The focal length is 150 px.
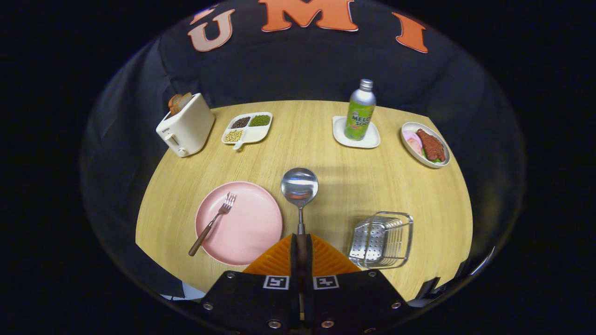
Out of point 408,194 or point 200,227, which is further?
point 408,194

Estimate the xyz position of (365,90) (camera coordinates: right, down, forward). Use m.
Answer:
(0.134, -0.203, 0.259)

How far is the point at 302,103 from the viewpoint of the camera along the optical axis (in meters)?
0.530

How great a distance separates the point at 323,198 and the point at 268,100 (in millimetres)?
592

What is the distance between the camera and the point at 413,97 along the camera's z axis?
0.465 m

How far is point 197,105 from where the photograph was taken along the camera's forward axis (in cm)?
36.3

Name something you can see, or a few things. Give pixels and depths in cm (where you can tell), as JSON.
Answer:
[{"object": "pink plate", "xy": [247, 232], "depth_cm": 27.2}, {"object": "wire cutlery holder", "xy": [382, 239]}, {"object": "wooden counter", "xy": [326, 153], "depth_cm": 37.5}, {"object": "spoon", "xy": [300, 193]}, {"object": "fork", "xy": [213, 222], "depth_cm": 26.9}]

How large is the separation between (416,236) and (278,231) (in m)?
0.297

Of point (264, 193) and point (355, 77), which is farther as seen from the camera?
point (355, 77)

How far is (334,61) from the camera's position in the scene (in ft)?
1.347

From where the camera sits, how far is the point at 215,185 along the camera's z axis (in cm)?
34.4

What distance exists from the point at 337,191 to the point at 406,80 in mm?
612

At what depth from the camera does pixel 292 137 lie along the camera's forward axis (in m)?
0.418

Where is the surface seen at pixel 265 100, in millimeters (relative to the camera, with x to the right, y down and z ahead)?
(-173, -397, 633)

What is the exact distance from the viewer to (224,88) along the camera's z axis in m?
0.570

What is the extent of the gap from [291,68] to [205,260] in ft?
2.513

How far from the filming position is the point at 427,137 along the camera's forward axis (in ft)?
1.166
